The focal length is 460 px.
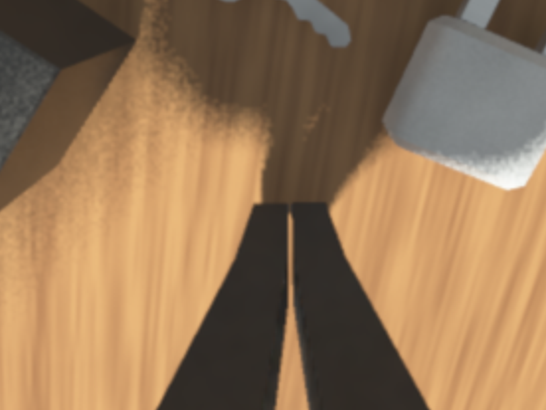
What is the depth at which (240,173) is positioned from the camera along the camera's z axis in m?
0.13

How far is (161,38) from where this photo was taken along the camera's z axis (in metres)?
0.11

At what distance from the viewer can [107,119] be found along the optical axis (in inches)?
4.89

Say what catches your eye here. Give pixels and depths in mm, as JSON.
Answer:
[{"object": "charger", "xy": [487, 86], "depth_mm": 99}]

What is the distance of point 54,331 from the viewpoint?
0.16 metres

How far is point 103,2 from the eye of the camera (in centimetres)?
11.0
